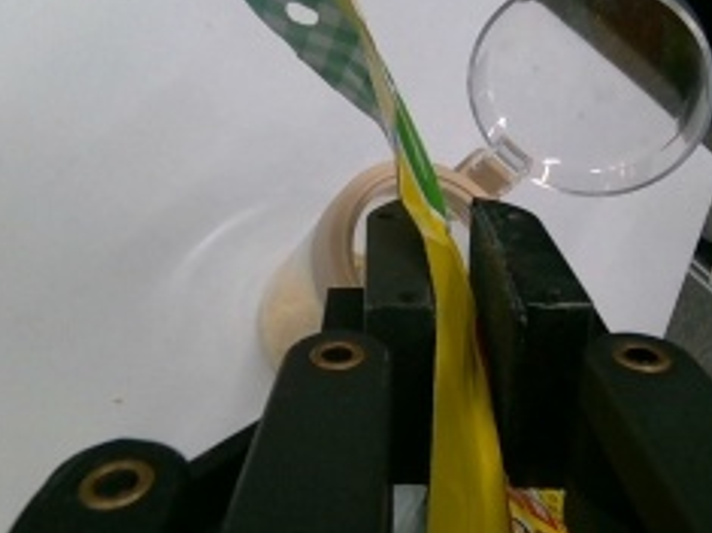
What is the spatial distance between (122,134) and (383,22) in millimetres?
173

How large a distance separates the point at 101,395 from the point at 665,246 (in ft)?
1.109

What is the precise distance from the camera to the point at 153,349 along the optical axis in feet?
0.916

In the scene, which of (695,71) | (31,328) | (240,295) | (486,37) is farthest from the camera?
(240,295)

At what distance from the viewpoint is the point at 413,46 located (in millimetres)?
393

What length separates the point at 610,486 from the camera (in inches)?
2.76

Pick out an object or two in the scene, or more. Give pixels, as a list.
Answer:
- clear plastic lid [592,77]

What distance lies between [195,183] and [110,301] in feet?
0.224

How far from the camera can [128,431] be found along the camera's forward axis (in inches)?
10.46

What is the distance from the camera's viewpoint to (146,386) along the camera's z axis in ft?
0.898

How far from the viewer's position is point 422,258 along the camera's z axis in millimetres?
95

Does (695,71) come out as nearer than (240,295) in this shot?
Yes

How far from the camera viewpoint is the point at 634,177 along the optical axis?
0.224m

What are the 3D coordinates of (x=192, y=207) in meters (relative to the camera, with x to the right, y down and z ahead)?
(-0.075, -0.027, 0.307)

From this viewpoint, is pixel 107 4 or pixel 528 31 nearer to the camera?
pixel 528 31

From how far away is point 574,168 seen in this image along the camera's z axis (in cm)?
23.5

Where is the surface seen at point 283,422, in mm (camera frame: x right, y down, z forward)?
(-7, 15, 64)

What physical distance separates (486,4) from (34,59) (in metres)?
0.279
